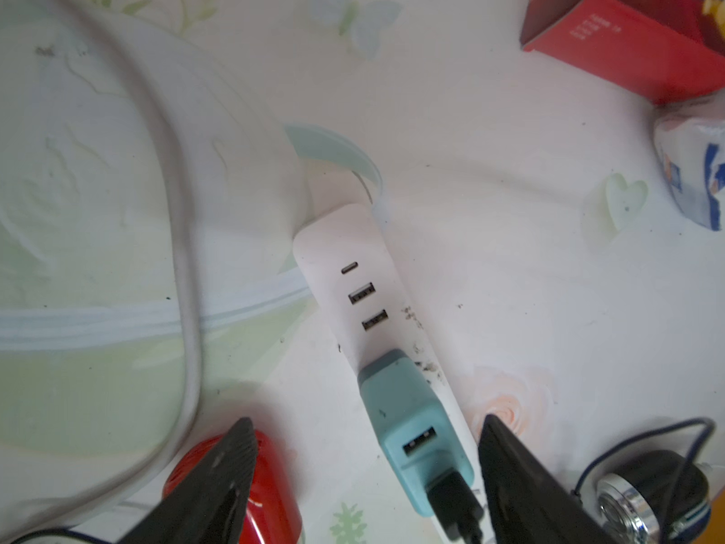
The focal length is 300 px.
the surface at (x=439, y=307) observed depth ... 0.179 m
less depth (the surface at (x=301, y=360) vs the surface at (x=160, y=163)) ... the surface at (x=160, y=163)
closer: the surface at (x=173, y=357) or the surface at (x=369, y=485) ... the surface at (x=173, y=357)
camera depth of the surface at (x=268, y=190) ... 0.154 m
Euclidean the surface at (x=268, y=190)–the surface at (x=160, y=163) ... 0.049 m
